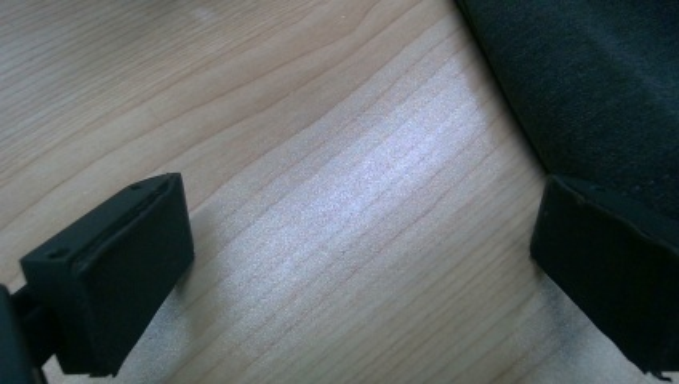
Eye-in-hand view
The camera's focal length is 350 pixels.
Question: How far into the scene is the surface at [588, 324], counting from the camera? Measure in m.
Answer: Roughly 0.091 m.

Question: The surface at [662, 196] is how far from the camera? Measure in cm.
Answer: Roughly 8.5 cm.

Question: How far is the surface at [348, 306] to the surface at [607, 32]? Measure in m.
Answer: Roughly 0.120 m.

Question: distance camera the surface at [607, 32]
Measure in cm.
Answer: Roughly 11.3 cm.

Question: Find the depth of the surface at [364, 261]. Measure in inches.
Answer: Roughly 3.8 in.

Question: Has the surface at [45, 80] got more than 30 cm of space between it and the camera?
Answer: Nope.

